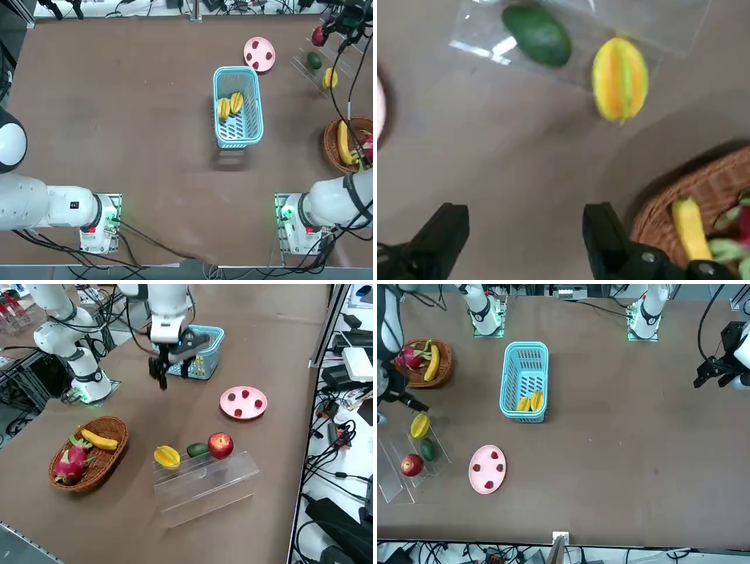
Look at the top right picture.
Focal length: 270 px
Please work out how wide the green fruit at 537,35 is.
6 cm

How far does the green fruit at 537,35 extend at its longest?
10 cm

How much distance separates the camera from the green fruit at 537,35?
31 cm

